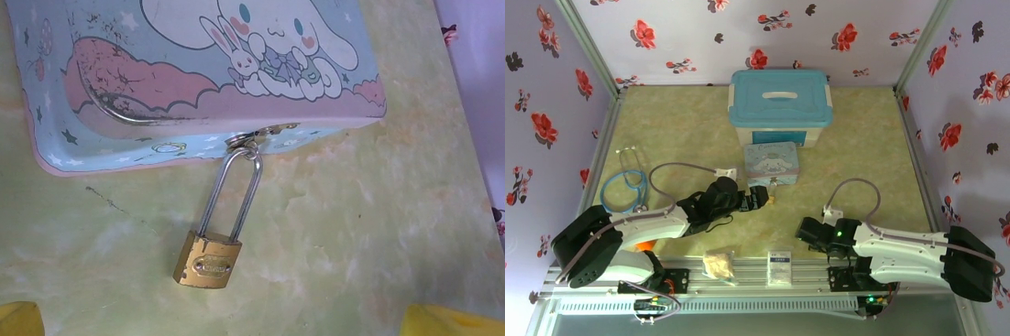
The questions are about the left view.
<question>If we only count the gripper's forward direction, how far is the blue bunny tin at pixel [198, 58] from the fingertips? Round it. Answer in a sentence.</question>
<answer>That'd be 2 inches.</answer>
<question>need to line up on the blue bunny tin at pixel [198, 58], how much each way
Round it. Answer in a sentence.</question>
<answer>Correction is 0 inches to the left and 2 inches up.</answer>
